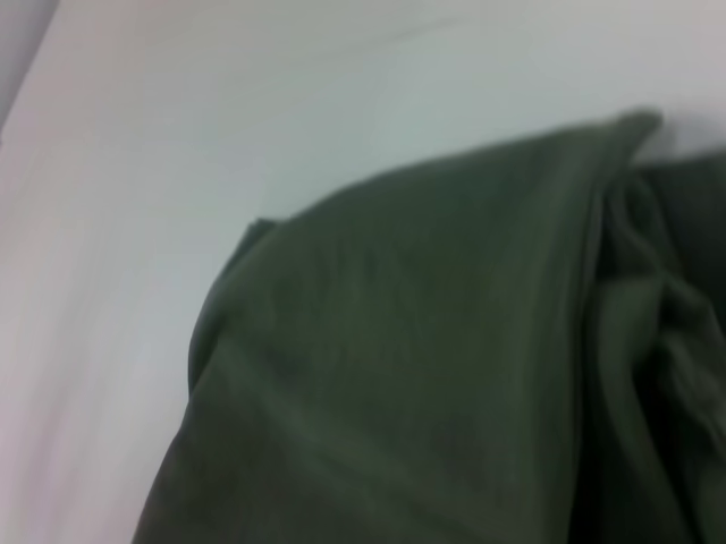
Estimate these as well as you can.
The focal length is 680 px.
Between the spot at pixel (73, 470) and the spot at pixel (421, 306), the nearer to the camera turns out to be the spot at pixel (421, 306).
Between the spot at pixel (56, 184) and the spot at pixel (149, 193), the nearer to the camera turns out to be the spot at pixel (149, 193).
Between the spot at pixel (260, 275) and the spot at pixel (244, 101), the nearer to the camera turns out to be the spot at pixel (260, 275).
A string stretched from the spot at pixel (421, 306) to the spot at pixel (73, 470) would measure 26.1 cm.
The vector from the spot at pixel (56, 184) to the spot at pixel (244, 101) has a length of 23.8 cm.
Along the camera's viewing axis, the spot at pixel (309, 133) is 42.9 cm out.
